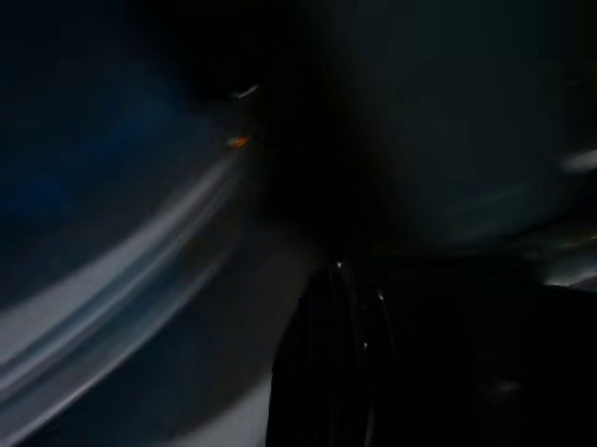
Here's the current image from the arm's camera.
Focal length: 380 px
- Give the depth of point (231,410) relative to the camera.
- 7.2 in.
